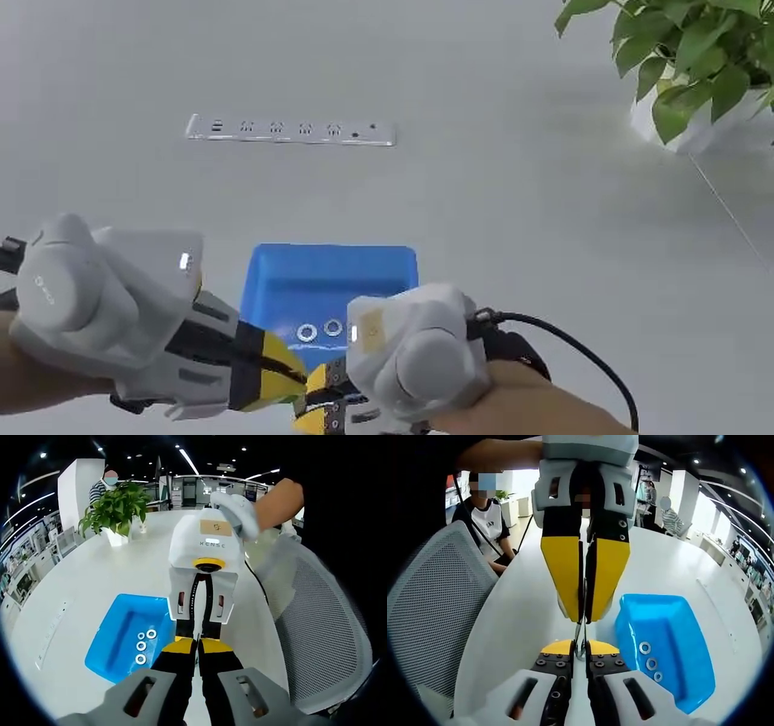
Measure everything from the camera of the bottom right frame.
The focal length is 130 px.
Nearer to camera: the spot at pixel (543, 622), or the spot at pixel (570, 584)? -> the spot at pixel (570, 584)
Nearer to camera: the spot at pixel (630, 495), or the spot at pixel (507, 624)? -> the spot at pixel (630, 495)
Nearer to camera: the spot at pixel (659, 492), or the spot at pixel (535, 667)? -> the spot at pixel (535, 667)
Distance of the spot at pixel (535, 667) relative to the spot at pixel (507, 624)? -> 128 mm
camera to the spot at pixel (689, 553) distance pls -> 468 mm
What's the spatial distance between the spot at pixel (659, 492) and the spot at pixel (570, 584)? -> 4481 mm
